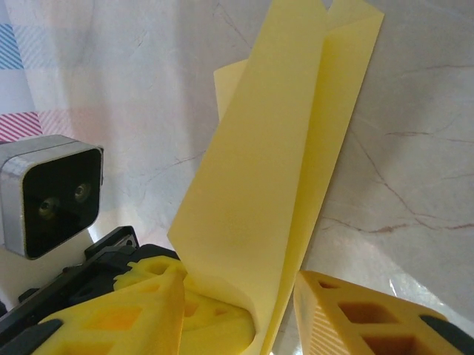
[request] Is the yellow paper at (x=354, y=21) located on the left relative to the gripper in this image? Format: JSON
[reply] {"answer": false}
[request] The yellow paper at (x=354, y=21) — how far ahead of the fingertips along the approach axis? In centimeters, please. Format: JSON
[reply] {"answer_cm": 3.0}
